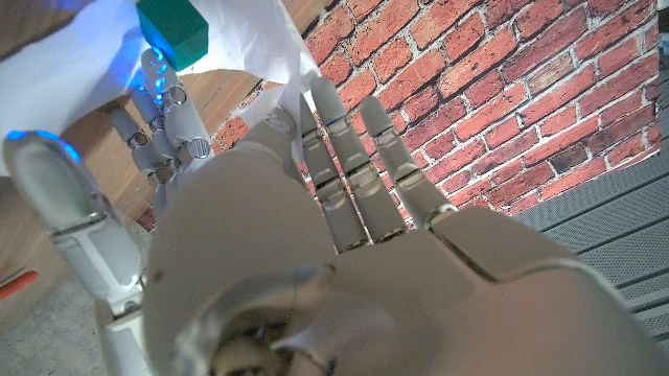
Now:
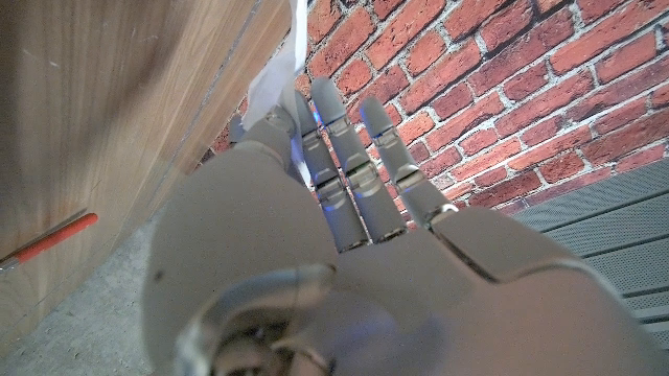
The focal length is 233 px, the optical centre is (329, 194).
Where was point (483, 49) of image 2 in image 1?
[407, 119]
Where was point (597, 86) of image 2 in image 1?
[487, 150]
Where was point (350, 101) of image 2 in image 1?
hidden
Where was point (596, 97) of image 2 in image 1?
[488, 158]
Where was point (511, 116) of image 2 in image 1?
[433, 169]
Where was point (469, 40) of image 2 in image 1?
[396, 112]
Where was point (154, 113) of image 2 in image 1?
[117, 173]
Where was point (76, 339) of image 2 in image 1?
out of view
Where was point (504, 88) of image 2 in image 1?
[425, 148]
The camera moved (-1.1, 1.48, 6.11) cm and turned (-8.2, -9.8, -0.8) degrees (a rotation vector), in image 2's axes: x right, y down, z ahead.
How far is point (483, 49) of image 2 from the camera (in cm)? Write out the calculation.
In image 1: (407, 119)
Lens distortion: small, but non-square pixels can throw off triangulation
Estimated depth ≈ 50.1 cm
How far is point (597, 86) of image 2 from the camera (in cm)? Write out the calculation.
In image 1: (487, 150)
Lens distortion: small, but non-square pixels can throw off triangulation
Estimated depth ≈ 50.7 cm
